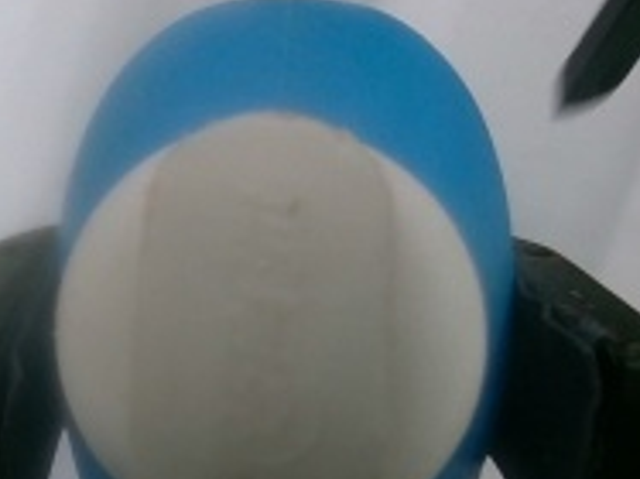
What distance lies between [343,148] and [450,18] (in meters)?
0.32

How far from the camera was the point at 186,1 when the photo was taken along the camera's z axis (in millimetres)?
363

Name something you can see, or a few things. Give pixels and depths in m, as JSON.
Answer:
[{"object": "blue bottle", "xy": [289, 53], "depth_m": 0.081}]

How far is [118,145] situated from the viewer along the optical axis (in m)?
0.08

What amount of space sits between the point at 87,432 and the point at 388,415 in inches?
1.20

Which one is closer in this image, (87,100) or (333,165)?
(333,165)

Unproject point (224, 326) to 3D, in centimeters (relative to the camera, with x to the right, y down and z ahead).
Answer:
(-1.0, 0.8, 7.2)

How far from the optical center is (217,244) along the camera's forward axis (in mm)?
71

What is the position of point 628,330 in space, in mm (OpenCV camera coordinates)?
(31, 9, 81)

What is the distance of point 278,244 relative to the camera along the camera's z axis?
7.1 centimetres

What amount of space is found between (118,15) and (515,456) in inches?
12.81

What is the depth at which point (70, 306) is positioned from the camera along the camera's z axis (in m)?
0.07

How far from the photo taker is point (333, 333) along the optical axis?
0.07 m

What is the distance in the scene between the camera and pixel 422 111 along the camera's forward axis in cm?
8.3

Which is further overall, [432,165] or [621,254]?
[621,254]

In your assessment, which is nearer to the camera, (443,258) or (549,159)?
(443,258)

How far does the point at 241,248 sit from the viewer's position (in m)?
0.07

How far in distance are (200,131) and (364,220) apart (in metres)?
0.02
